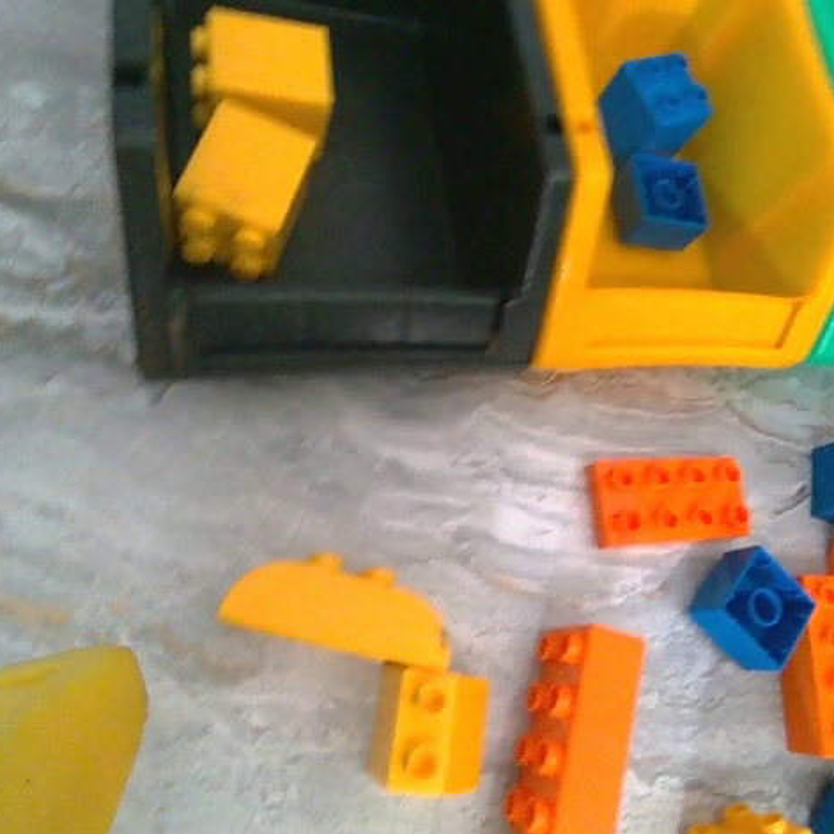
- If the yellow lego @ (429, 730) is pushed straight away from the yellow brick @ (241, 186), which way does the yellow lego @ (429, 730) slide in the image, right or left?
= right
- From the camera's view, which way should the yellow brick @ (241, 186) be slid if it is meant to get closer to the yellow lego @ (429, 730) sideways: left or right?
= right
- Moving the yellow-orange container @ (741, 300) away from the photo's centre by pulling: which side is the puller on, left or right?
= right
